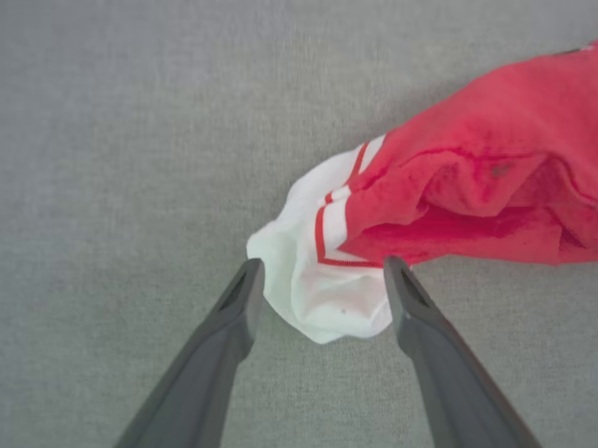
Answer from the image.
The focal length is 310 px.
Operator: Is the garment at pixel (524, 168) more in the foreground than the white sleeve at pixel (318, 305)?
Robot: yes
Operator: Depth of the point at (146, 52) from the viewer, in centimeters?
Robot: 20.9
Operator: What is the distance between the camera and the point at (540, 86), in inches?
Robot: 5.0
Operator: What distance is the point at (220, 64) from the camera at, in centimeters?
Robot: 20.4
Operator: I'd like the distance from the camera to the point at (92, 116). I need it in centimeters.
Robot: 20.0
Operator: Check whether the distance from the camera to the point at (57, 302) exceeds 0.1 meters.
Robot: yes
